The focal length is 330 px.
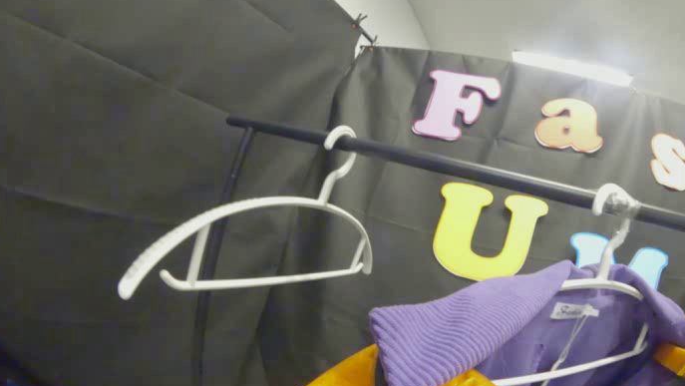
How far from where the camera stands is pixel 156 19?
62.8cm

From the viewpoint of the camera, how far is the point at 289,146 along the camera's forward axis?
1.058 metres

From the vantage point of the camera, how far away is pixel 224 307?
2.891 ft

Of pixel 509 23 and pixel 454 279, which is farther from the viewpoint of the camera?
pixel 509 23

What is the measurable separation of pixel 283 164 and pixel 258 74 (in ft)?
1.136

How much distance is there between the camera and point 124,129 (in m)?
0.652

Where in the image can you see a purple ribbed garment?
(469,325)

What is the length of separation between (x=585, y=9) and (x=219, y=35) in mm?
2215

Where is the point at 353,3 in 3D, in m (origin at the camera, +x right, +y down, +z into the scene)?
(0.018, -1.153, 1.434)

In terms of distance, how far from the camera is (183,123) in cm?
78.5

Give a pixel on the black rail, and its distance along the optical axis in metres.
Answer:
(509, 183), 0.261 metres

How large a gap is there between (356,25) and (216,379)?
1.672 metres

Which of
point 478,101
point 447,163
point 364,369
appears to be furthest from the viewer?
point 478,101

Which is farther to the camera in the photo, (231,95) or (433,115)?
(433,115)

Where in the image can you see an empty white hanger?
[251, 241]

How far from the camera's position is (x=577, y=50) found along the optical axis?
1761 mm

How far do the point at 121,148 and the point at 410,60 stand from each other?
3.591 ft

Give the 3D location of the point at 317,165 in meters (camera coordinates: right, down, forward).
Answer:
(-0.089, -0.110, 1.108)

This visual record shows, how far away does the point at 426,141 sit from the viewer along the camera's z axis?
103.4cm

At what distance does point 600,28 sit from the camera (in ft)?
4.561
